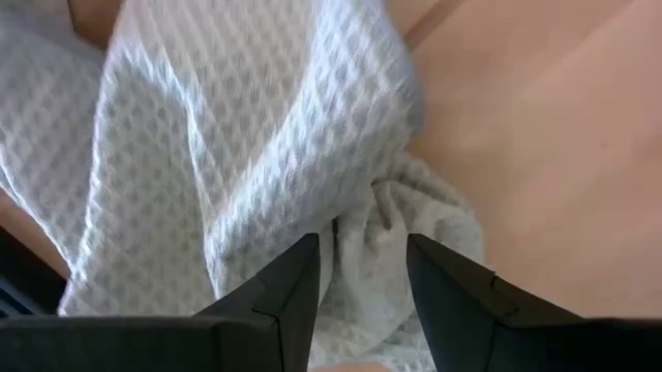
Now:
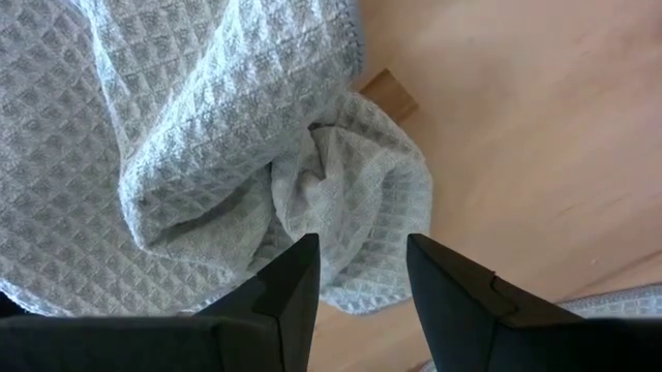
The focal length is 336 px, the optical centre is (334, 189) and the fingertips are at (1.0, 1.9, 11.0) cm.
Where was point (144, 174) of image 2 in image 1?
[232, 232]
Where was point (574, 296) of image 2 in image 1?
out of view
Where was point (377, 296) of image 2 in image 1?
out of view
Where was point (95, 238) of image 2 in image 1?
[172, 296]
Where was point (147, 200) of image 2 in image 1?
[233, 257]
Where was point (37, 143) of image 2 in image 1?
[134, 211]
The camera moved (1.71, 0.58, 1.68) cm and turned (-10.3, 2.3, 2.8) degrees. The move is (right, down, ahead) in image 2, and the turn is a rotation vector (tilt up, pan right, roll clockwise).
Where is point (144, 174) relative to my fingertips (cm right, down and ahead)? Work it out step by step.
Match in image 1: (232, 232)
Lens distortion: small
Without the rotation = (232, 232) rotated by (10.3, -2.3, -2.8) degrees = (219, 177)
Disparity in x = 219 - 144 = 75 px
Pixels from centre = 219 - 334 = -115 px
Depth = (focal length * move right - pixels from centre * move ahead) / disparity = (336 * 1.71 - (-115) * 1.68) / 75 = (574.56 - (-193.2)) / 75 = 767.76 / 75 = 10.2 cm
Right of the camera = (x - centre x) * depth / focal length = (144 - 334) * 10.2 / 336 = -5.8 cm
Down from the camera = (y - centre y) * depth / focal length = (174 - 189) * 10.2 / 336 = -0.5 cm
From the fingertips = (right, down, depth) - fingertips = (-5.8, -0.5, 10.2) - (1.0, 1.9, 11.0) = (-6.8, -2.4, -0.8) cm
Between the fingers? no
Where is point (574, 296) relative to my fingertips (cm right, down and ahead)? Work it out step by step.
Match in image 1: out of view, so can't triangulate
Depth by eye ~ 19.0 cm
Right of the camera ~ 13.8 cm
Down from the camera ~ 6.1 cm
From the fingertips = (right, down, depth) - fingertips = (13.8, 6.1, 19.0) - (1.0, 1.9, 11.0) = (12.8, 4.2, 8.0) cm
Between the fingers? no
